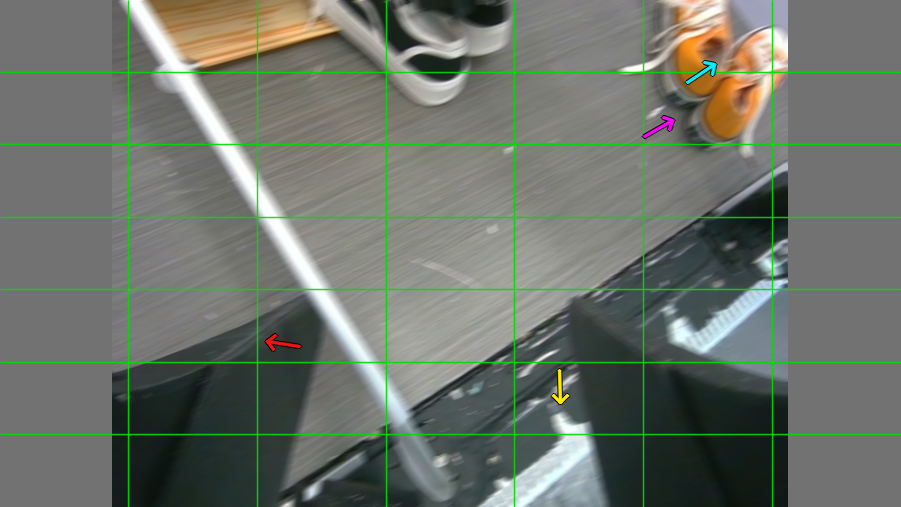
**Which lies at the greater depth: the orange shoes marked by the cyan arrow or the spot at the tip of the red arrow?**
The orange shoes marked by the cyan arrow

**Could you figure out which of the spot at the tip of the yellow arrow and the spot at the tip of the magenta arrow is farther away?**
The spot at the tip of the magenta arrow

